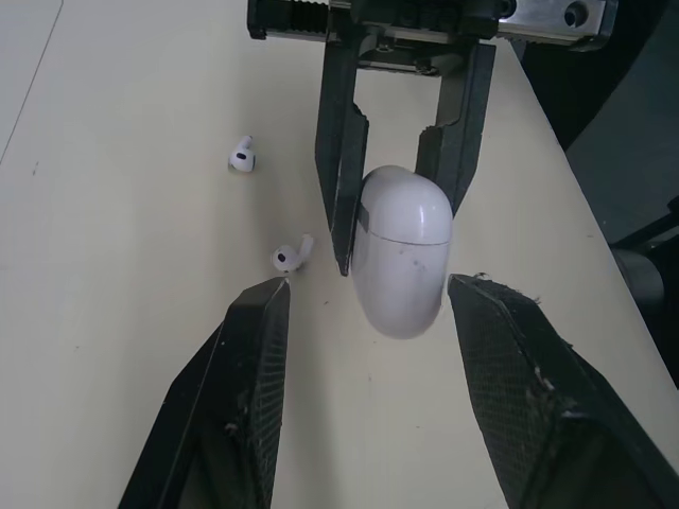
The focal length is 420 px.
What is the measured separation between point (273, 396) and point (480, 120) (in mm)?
98

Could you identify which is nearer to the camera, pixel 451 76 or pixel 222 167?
pixel 451 76

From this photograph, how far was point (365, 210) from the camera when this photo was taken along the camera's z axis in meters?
0.108

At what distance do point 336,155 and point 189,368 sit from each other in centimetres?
7.2

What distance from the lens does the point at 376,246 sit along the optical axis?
0.317ft

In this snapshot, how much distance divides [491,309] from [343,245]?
53 mm

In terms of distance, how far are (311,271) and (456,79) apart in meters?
0.126

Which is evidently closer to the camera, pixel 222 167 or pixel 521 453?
pixel 521 453

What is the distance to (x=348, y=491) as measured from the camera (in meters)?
0.173

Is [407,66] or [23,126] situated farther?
[23,126]

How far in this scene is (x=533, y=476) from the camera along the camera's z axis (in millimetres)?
64

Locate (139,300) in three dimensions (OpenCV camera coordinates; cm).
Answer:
(-10.3, 2.4, 21.3)

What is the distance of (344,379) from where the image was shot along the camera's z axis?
0.641ft

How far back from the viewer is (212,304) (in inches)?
8.40

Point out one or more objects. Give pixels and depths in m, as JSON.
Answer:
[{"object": "white earbud case", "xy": [400, 249], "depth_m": 0.092}]

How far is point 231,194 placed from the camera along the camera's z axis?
0.245 m

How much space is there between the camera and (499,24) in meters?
0.112

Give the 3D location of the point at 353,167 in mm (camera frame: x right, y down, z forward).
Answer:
(4, -24, 116)
